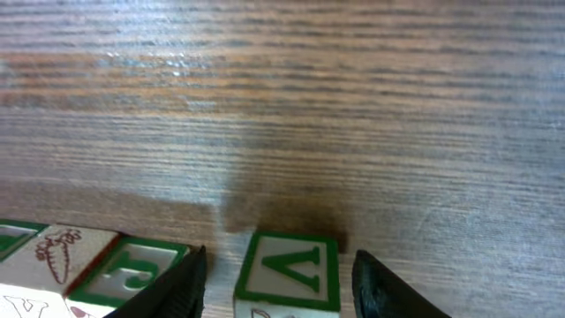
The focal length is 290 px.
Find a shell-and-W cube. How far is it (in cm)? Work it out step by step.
Position in the image: (287, 287)
Edges: (240, 275), (337, 275)
Size in pixels = 337 − 240 = 97 px
Real size ≈ 2.9 cm
Depth = focal length × real size ÷ size in pixels = 290 × 2.9 ÷ 97 = 8.7 cm
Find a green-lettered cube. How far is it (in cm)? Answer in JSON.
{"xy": [139, 259], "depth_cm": 10.4}
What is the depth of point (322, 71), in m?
0.08
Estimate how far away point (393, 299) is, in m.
0.06
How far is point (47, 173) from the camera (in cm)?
10.6
